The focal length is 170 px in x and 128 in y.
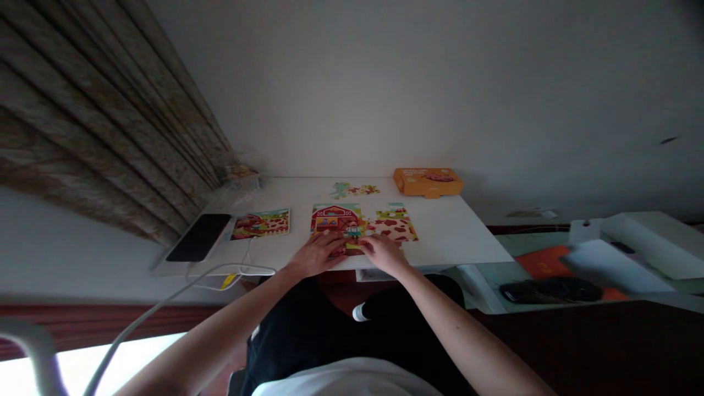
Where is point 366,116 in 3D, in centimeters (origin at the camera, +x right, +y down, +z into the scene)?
(6.9, -42.9, 67.1)

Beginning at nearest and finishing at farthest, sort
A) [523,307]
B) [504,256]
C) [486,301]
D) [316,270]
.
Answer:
[316,270] < [504,256] < [523,307] < [486,301]

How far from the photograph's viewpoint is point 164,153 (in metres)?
0.391

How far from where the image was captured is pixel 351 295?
0.974 metres

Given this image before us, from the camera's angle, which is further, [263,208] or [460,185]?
[460,185]

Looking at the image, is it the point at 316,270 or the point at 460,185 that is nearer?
the point at 316,270

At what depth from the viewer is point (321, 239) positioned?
1.435ft

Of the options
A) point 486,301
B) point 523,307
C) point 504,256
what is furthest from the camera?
point 486,301

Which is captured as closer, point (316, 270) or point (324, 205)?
point (316, 270)

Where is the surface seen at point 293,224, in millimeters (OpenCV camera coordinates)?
(-168, 102, 521)

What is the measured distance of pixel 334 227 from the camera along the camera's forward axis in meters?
0.514

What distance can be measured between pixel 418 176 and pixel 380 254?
0.424 metres

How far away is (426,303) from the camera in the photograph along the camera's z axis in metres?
0.317

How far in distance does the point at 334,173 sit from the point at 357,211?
23.6 centimetres

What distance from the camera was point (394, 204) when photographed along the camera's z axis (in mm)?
602

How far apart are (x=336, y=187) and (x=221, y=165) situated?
15.26 inches

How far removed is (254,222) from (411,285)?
1.539ft

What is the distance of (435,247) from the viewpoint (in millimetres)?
475

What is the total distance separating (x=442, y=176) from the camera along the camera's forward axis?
2.150 feet

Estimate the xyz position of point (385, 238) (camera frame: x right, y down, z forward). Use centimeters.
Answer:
(8.7, 12.9, 41.4)

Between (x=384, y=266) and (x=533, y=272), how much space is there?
0.740 metres

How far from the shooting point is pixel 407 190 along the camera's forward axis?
61.6 centimetres

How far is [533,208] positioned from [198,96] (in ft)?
5.641
